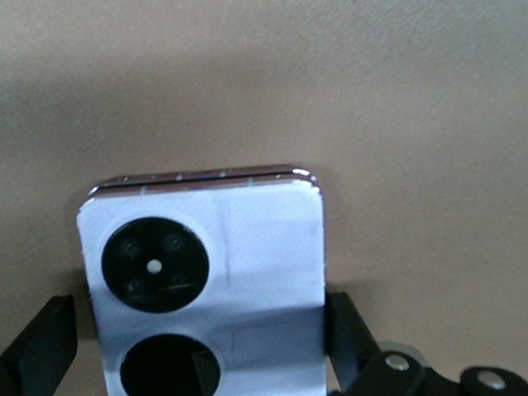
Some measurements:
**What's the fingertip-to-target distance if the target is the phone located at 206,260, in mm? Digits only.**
47

